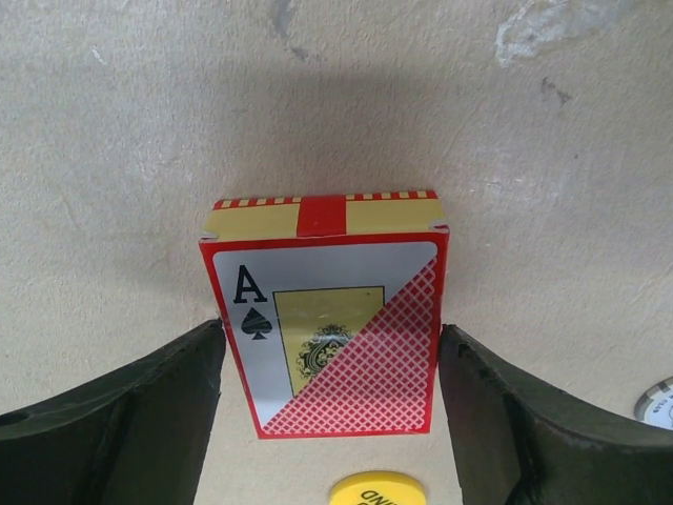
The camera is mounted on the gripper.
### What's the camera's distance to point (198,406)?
0.119 m.

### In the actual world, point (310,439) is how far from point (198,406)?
0.100 m.

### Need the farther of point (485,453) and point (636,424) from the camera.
Point (485,453).

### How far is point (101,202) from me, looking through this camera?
0.136 m.

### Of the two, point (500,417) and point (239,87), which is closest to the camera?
Point (500,417).

